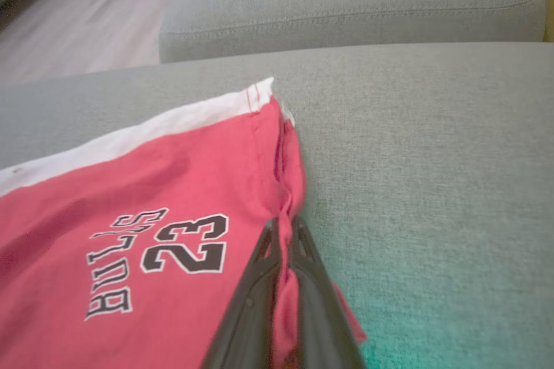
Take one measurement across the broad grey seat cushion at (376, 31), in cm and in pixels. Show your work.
Actual span ≈ 52.9 cm
Endpoints: (160, 31), (543, 31)
Span in pixels = 543 - 160 = 383 px
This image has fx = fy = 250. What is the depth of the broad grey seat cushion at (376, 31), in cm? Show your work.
Depth = focal length · actual span / span in pixels = 250 · 52.9 / 383 = 34.5 cm
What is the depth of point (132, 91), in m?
0.234
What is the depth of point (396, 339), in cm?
10.0
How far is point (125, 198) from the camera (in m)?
0.128
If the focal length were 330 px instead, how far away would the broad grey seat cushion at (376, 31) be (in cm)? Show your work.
Depth = focal length · actual span / span in pixels = 330 · 52.9 / 383 = 45.6 cm
